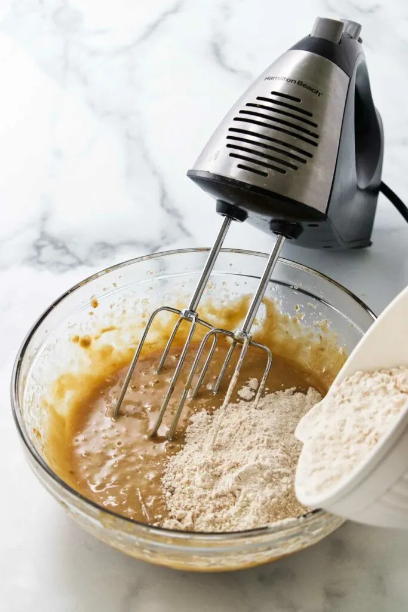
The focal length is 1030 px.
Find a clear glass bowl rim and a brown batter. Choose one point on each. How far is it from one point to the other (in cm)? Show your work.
Clear glass bowl rim: pixel (108, 511), depth ≈ 57.9 cm
Brown batter: pixel (126, 438), depth ≈ 70.3 cm
Offset across the image ≈ 2.5 cm
Depth offset = 70.3 - 57.9 = 12.4 cm
Straight-line distance = sqrt(offset across the image^2 + depth offset^2) = sqrt(2.5^2 + 12.4^2) = 12.6 cm
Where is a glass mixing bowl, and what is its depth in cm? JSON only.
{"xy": [141, 297], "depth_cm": 78.2}
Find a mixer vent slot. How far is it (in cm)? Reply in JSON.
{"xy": [273, 141], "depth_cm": 68.3}
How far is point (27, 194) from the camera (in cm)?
90.2
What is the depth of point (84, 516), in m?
0.59
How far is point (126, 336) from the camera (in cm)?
78.4
